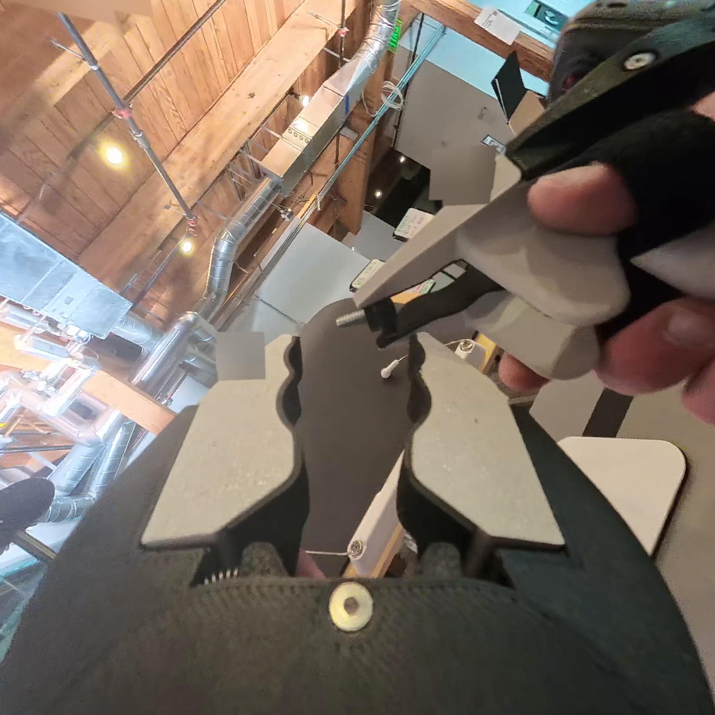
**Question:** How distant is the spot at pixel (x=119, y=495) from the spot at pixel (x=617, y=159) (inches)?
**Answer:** 5.4

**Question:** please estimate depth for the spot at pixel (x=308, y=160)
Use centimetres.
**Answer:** 362.2

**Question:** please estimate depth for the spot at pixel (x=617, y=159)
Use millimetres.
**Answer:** 88

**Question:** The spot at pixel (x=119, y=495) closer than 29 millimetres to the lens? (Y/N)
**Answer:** N

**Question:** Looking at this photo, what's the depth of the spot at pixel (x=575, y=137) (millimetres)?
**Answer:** 102

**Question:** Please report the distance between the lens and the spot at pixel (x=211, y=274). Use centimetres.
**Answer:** 346.1

